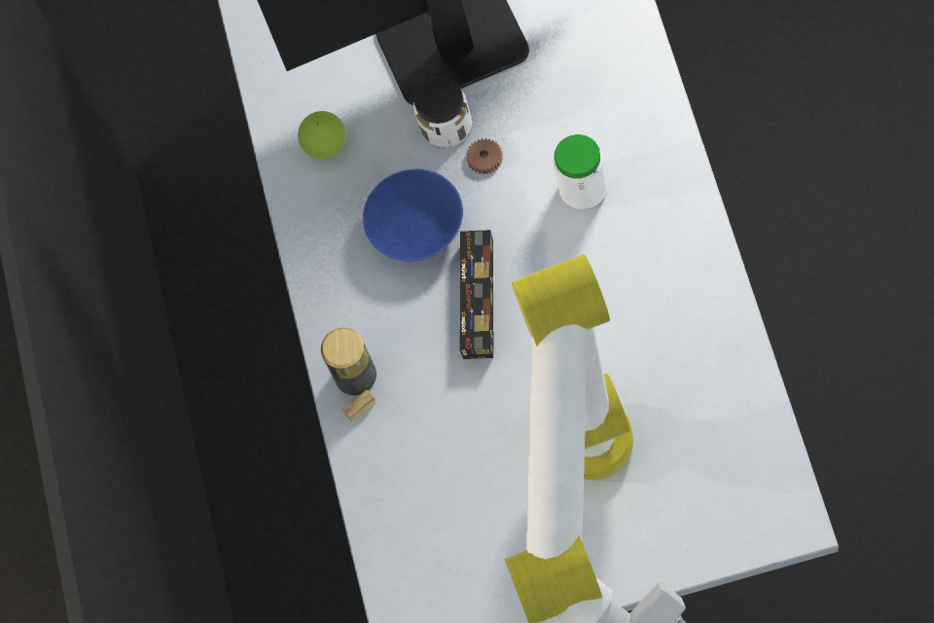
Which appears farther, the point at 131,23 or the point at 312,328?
the point at 131,23

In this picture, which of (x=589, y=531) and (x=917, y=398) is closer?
(x=589, y=531)

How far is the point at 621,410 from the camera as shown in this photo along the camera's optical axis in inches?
130.72

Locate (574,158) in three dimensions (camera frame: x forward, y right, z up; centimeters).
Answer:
(352.9, 16.5, 23.5)

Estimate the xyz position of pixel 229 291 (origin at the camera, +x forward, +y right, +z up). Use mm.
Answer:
(4649, -480, 40)

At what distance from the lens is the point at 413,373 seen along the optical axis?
3556 millimetres

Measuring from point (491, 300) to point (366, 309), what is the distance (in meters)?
0.202

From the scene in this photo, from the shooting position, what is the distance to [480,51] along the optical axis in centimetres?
375.2

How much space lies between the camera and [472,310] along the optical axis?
3542mm

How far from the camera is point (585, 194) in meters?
3.574

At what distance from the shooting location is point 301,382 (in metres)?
4.551

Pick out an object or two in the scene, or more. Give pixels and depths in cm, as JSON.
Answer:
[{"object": "jar", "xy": [442, 112], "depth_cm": 361.7}, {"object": "block", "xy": [359, 405], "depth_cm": 352.1}]

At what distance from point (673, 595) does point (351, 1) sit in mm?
1110

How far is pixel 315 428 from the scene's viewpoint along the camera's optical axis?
4508mm

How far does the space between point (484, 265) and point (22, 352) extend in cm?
73.1

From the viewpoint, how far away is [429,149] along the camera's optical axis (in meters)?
3.705

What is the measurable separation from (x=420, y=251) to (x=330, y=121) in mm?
258

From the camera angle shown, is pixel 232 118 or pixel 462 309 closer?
pixel 462 309
